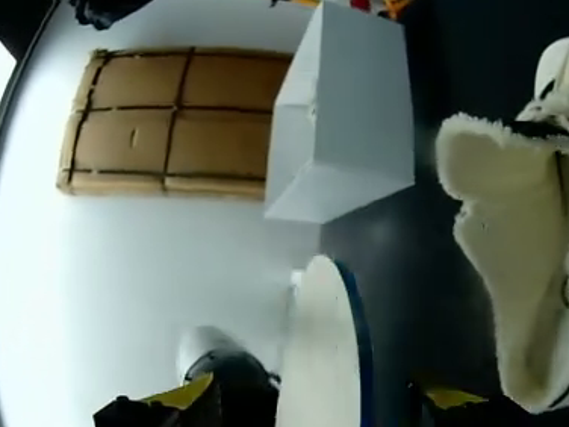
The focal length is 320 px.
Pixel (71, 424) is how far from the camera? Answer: 118cm
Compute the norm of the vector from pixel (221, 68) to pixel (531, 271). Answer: 166cm
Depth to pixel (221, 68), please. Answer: 153cm
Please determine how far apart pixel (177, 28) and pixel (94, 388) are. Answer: 203cm
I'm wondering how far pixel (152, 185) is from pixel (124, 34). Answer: 106cm
